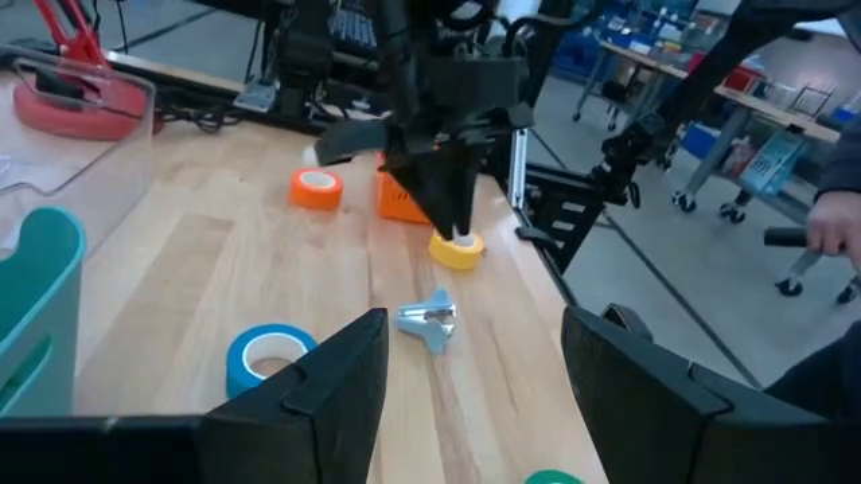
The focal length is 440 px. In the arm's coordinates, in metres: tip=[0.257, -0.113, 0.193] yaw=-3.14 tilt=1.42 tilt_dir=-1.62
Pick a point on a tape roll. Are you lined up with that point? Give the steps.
Tape roll: at (273, 340)
Going straight down, the gripper lands: below the image
Offset right in the image ~ -0.077 m
Offset up in the image ~ 0.148 m
Image right, in the arm's axes = (cos(yaw), sin(yaw)) = (cos(-3.14), sin(-3.14)) = (-1.000, -0.002)
Image up, in the arm's axes = (-sin(yaw), cos(yaw)) = (0.002, -1.000)
Move = offset right * image right + offset up * image up = -0.077 * (-1.000, -0.002) + 0.148 * (0.002, -1.000) = (0.077, -0.148) m
Goal = tip + move = (0.257, -0.113) + (0.077, -0.148) = (0.334, -0.261) m
Length of the move = sqrt(0.077**2 + (-0.148)**2) = 0.167 m
Lined up (within 0.02 m)? 0.167 >= 0.02, so no
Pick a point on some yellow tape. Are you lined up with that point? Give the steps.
Yellow tape: at (455, 253)
Going straight down, the gripper lands: below the image
Offset right in the image ~ 0.063 m
Offset up in the image ~ 0.332 m
Image right, in the arm's axes = (cos(yaw), sin(yaw)) = (cos(-3.14), sin(-3.14)) = (-1.000, -0.002)
Image up, in the arm's axes = (-sin(yaw), cos(yaw)) = (0.002, -1.000)
Move = offset right * image right + offset up * image up = 0.063 * (-1.000, -0.002) + 0.332 * (0.002, -1.000) = (-0.062, -0.332) m
Goal = tip + move = (0.257, -0.113) + (-0.062, -0.332) = (0.195, -0.445) m
Length of the move = sqrt((-0.062)**2 + (-0.332)**2) = 0.338 m
Lined up (within 0.02 m)? 0.338 >= 0.02, so no
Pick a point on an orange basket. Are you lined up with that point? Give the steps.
Orange basket: at (396, 206)
Going straight down, the gripper lands: below the image
Offset right in the image ~ -0.012 m
Offset up in the image ~ 0.402 m
Image right, in the arm's axes = (cos(yaw), sin(yaw)) = (cos(-3.14), sin(-3.14)) = (-1.000, -0.002)
Image up, in the arm's axes = (-sin(yaw), cos(yaw)) = (0.002, -1.000)
Move = offset right * image right + offset up * image up = -0.012 * (-1.000, -0.002) + 0.402 * (0.002, -1.000) = (0.013, -0.402) m
Goal = tip + move = (0.257, -0.113) + (0.013, -0.402) = (0.270, -0.515) m
Length of the move = sqrt(0.013**2 + (-0.402)**2) = 0.402 m
Lined up (within 0.02 m)? 0.402 >= 0.02, so no
